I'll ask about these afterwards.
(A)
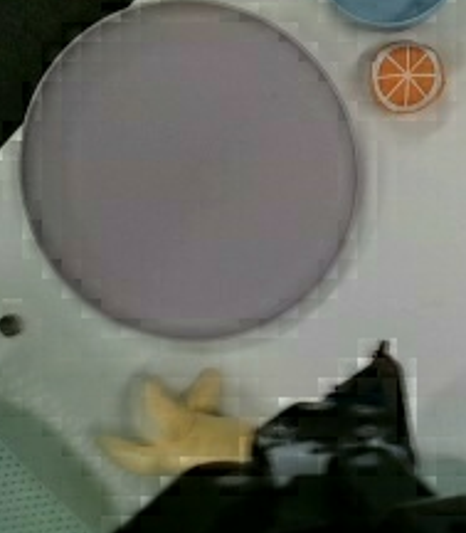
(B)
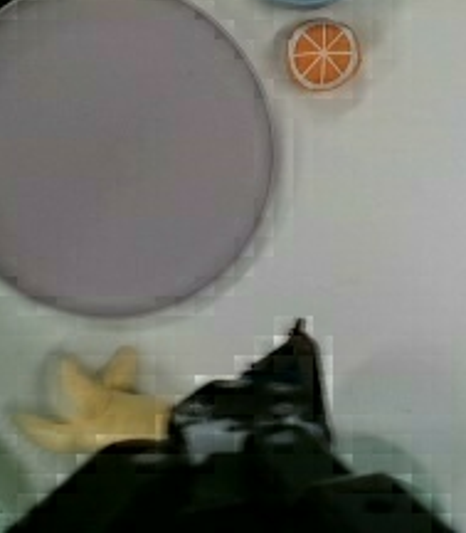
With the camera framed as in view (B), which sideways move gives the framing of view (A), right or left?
left

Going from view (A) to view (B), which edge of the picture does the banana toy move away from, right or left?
right

